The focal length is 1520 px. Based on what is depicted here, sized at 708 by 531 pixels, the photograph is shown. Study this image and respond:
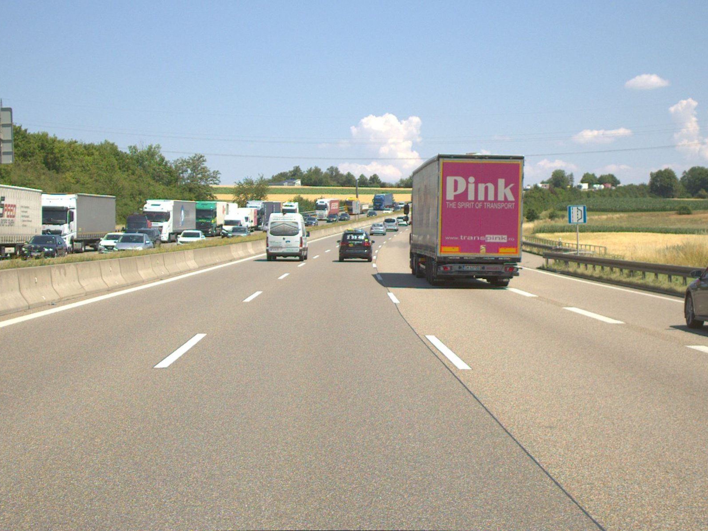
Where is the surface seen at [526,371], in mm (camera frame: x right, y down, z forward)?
(2016, 1224, 17723)

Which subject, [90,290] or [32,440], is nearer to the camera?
[32,440]

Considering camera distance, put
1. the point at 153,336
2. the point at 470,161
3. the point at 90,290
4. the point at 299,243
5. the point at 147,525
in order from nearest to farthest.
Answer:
the point at 147,525 < the point at 153,336 < the point at 90,290 < the point at 470,161 < the point at 299,243

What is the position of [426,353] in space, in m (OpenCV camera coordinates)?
(0.95, 1.15, 19.94)

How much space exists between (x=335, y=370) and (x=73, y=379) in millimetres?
3101

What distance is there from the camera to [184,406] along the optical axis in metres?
13.7

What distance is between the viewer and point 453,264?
44.4 meters

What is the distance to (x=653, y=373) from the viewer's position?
702 inches

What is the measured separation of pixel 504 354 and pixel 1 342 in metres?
6.99

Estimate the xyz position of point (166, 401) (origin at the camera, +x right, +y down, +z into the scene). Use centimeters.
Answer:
(-174, 126, 1410)

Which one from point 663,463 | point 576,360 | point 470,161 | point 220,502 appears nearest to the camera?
point 220,502

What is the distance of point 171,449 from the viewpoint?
10.8m

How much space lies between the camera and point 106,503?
28.4 ft

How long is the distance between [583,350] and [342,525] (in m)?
13.6

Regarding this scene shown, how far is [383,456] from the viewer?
10.7 meters

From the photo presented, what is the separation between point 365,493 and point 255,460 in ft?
4.72

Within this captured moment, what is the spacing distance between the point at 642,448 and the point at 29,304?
20.2m

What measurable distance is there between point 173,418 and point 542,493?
427cm

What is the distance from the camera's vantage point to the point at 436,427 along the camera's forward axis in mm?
12295

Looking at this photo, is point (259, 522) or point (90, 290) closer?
point (259, 522)

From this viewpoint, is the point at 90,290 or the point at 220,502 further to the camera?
the point at 90,290

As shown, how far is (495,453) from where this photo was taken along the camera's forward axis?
35.9 ft

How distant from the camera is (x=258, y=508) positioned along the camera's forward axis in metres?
8.64
